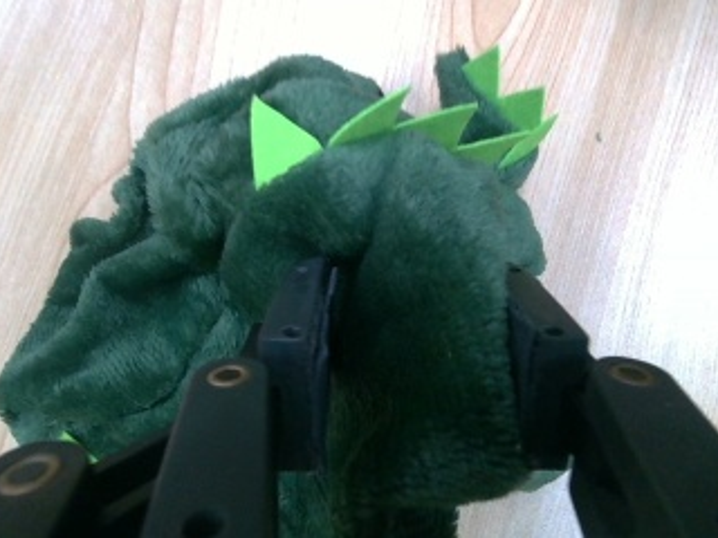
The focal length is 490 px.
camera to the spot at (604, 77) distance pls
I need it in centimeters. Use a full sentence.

The depth at the spot at (604, 77) is 18.6 cm.

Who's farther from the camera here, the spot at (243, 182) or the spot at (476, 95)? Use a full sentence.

Between the spot at (243, 182) and the spot at (476, 95), the greater distance from the camera belongs to the spot at (476, 95).

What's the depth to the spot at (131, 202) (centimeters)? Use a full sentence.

The estimated depth of the spot at (131, 202) from the camera is 16.7 cm.

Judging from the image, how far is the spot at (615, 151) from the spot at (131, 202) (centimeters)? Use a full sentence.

The segment joining the spot at (615, 151) and the spot at (131, 202) has a length of 17.8 cm.

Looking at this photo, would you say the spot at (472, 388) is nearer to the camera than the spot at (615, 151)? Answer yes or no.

yes

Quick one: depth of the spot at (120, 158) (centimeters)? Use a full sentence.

The camera sees the spot at (120, 158) at a depth of 18.3 cm.

